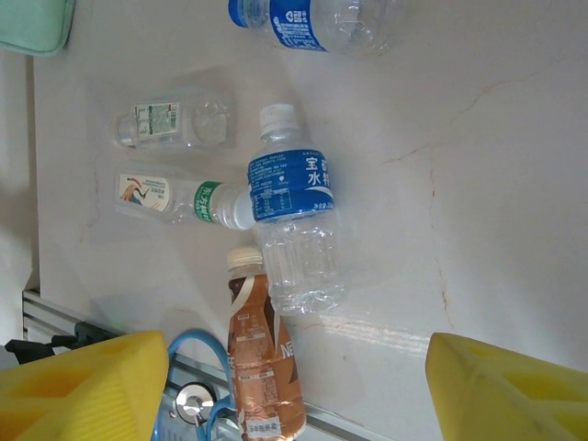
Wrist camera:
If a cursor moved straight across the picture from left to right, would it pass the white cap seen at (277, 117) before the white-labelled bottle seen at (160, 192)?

No.

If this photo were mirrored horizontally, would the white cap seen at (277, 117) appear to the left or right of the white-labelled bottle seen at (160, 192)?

Left.

